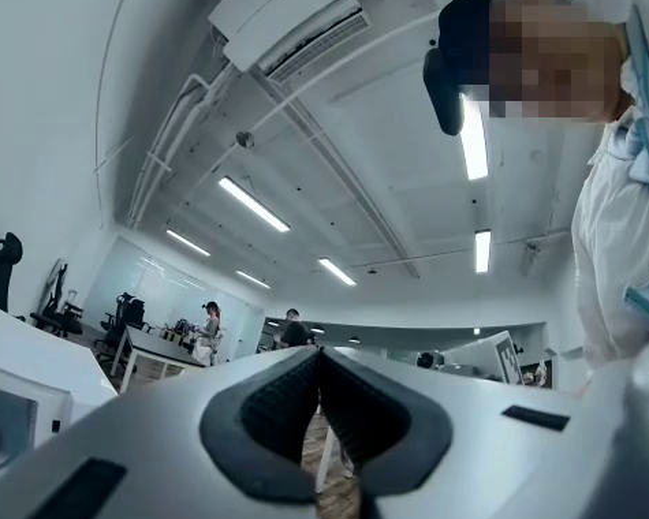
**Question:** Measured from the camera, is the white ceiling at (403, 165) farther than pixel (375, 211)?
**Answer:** No

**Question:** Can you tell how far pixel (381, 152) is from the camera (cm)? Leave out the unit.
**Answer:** 223.1

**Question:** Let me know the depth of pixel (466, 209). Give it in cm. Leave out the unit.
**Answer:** 262.7

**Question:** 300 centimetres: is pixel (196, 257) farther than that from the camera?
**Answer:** Yes

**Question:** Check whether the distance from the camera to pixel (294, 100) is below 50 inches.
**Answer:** No

